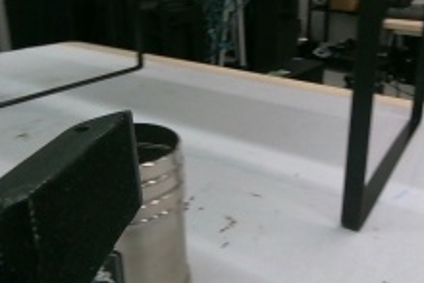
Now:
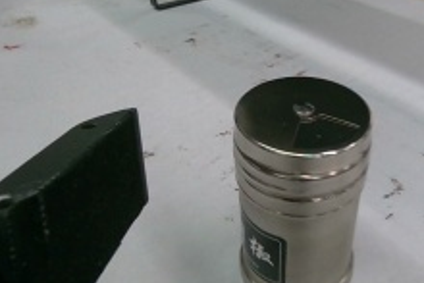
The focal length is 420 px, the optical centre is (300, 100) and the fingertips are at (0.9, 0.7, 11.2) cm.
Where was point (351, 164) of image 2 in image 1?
[166, 174]
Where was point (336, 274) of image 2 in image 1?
out of view
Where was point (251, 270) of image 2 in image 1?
out of view
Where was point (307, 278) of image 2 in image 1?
out of view
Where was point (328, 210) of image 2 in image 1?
[154, 216]
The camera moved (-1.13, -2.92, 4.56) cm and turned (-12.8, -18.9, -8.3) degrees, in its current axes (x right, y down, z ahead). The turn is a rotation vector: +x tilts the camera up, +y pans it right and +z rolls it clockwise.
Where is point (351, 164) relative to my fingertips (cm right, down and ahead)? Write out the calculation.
In image 1: (166, 174)
Lens distortion: small
Corrected for the turn = (166, 174) rotated by (12.8, 18.9, 8.3) degrees = (308, 68)
Parallax in y = 68 - 164 = -96 px
Pixels from centre = 68 - 100 = -32 px
Depth = (focal length * move down - pixels from centre * move ahead) / parallax = (420 * (-2.92) - (-32) * 4.56) / (-96) = (-1226.4 - (-145.92)) / (-96) = -1080.48 / (-96) = 11.3 cm
Right of the camera = (x - centre x) * depth / focal length = (351 - 300) * 11.3 / 420 = 1.4 cm
Down from the camera = (y - centre y) * depth / focal length = (164 - 100) * 11.3 / 420 = 1.7 cm
Offset = (right, down, depth) - fingertips = (1.4, 1.7, 11.3) - (0.9, 0.7, 11.2) = (0.5, 1.0, 0.1) cm
Between the fingers? yes
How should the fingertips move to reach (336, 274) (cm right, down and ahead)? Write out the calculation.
In image 1: out of view, so can't triangulate
Depth by eye ~ 14.2 cm
Right of the camera = (x - centre x) * depth / focal length = (336 - 300) * 14.2 / 420 = 1.2 cm
Down from the camera = (y - centre y) * depth / focal length = (274 - 100) * 14.2 / 420 = 5.9 cm
Offset = (right, down, depth) - fingertips = (1.2, 5.9, 14.2) - (0.9, 0.7, 11.2) = (0.3, 5.2, 3.0) cm
Between the fingers? no
